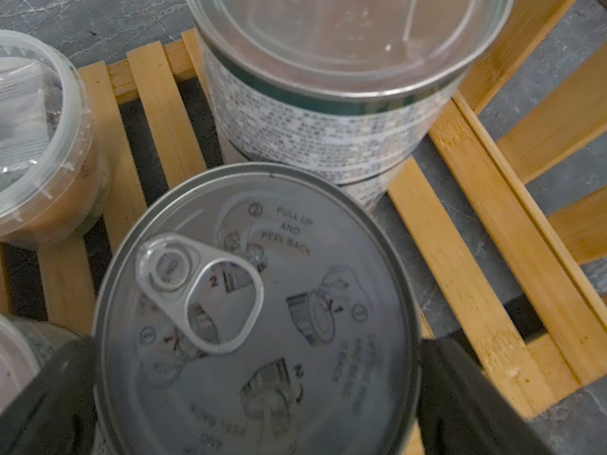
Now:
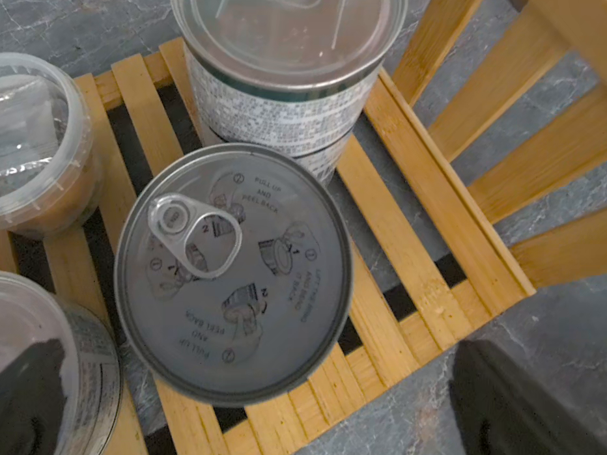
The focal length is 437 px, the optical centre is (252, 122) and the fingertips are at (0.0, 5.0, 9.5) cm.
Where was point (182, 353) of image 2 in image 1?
out of view
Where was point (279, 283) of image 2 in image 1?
[318, 356]
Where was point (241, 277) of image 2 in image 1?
[265, 350]
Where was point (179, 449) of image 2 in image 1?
out of view
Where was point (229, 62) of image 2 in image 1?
[257, 56]
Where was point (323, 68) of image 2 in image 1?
[390, 68]
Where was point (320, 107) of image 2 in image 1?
[383, 124]
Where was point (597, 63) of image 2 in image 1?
out of view
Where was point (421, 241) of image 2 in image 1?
[488, 279]
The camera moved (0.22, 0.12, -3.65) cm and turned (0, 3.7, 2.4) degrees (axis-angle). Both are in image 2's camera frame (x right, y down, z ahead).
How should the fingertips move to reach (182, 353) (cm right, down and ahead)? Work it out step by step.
In image 1: out of view, so can't triangulate
Depth ~ 12.7 cm
Right of the camera ~ -2.1 cm
Down from the camera ~ 6.3 cm
From the fingertips = (right, down, depth) - fingertips = (-2.1, 6.3, 12.7) - (0.0, 5.0, 9.5) = (-2.1, 1.3, 3.2) cm
Between the fingers? no
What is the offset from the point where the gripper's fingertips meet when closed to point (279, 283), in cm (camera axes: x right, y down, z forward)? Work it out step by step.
In image 1: (318, 356)
Lens distortion: small
Without the rotation = (318, 356) rotated by (0, -3.7, -2.4) degrees = (299, 352)
Disparity in y = 352 - 283 = 69 px
Pixels from centre = 352 - 122 = 230 px
Depth = (focal length * move down - pixels from centre * move ahead) / disparity = (437 * 0.12 - 230 * (-3.65)) / 69 = (52.44 - (-839.5)) / 69 = 891.94 / 69 = 12.9 cm
Right of the camera ~ 0.8 cm
Down from the camera ~ 4.4 cm
From the fingertips = (right, down, depth) - fingertips = (0.8, 4.4, 12.9) - (0.0, 5.0, 9.5) = (0.8, -0.6, 3.4) cm
Between the fingers? no
